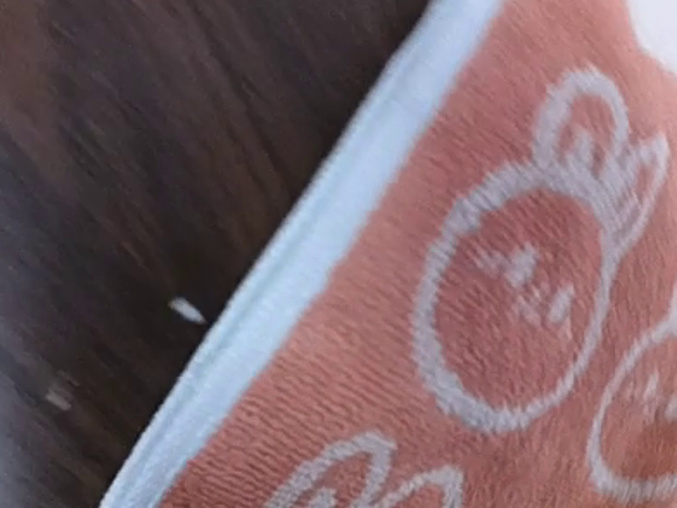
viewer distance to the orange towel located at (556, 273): 0.108 m.
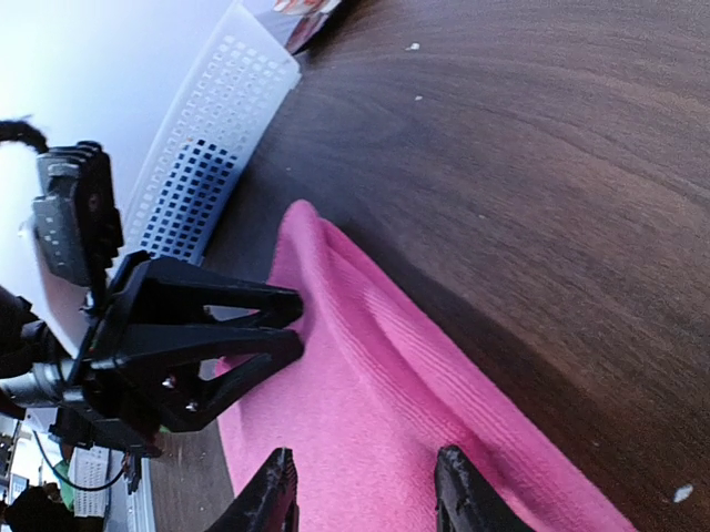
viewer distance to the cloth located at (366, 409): 0.126 m.
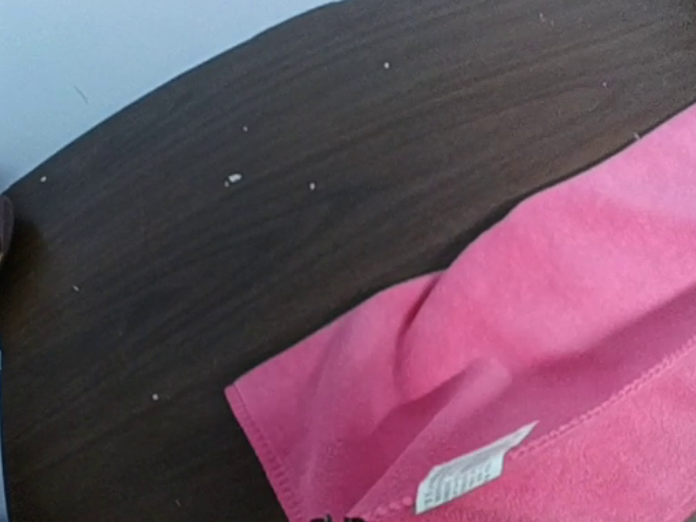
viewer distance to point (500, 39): 0.313 m.
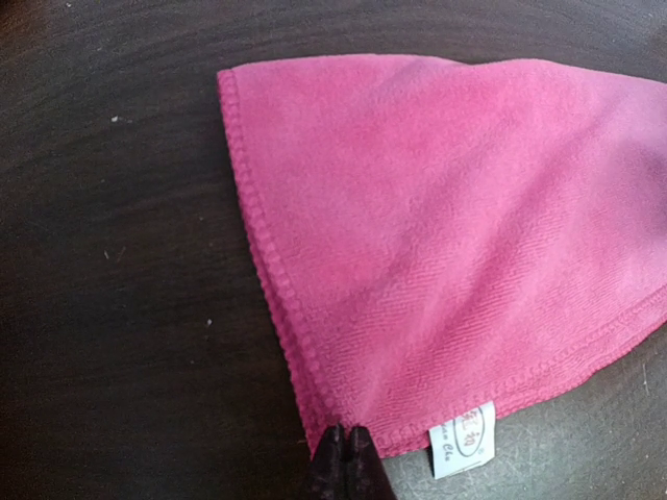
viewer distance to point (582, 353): 0.113 m.
